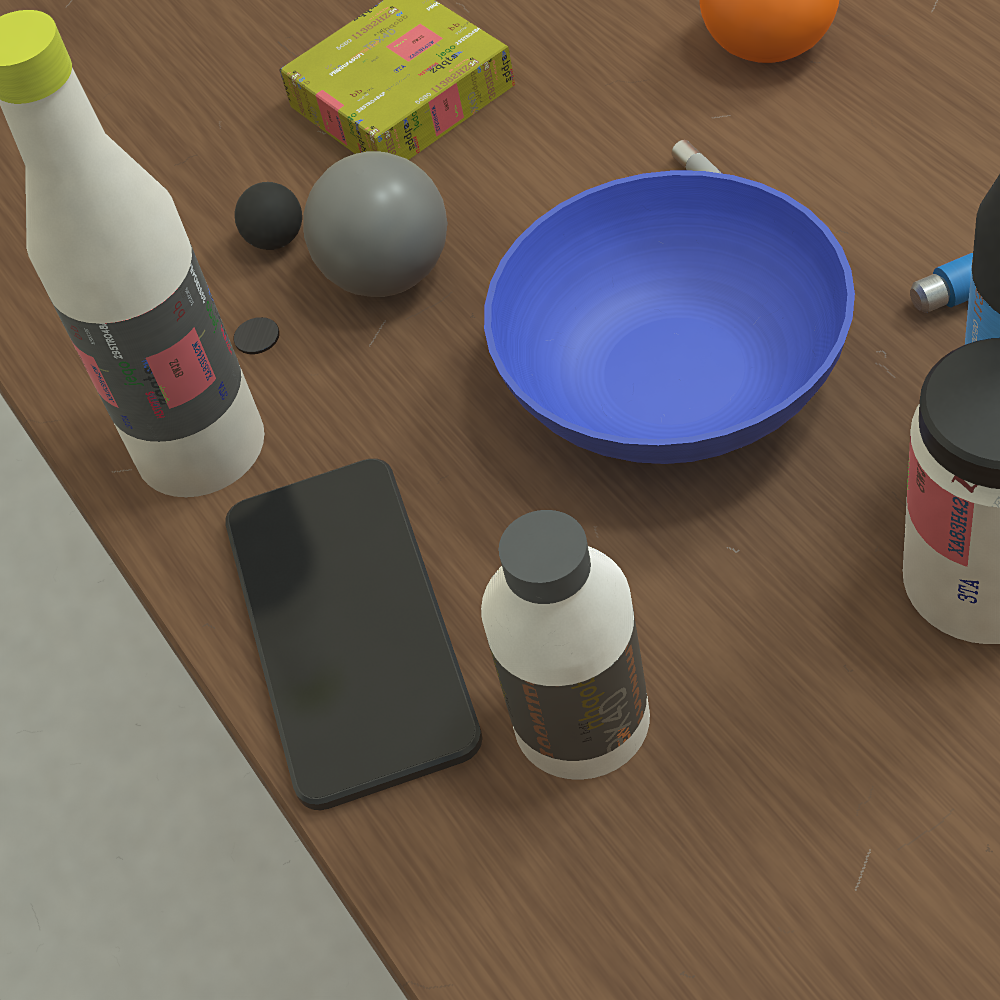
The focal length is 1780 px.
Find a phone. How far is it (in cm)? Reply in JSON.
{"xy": [350, 635], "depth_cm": 72.4}
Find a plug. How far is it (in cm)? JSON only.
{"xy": [943, 286], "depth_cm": 77.8}
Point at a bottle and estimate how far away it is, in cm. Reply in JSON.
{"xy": [565, 648], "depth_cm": 61.1}
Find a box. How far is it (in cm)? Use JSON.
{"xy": [398, 77], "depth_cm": 89.9}
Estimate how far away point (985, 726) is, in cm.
66.7
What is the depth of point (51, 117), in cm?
63.7
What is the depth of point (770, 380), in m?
0.774
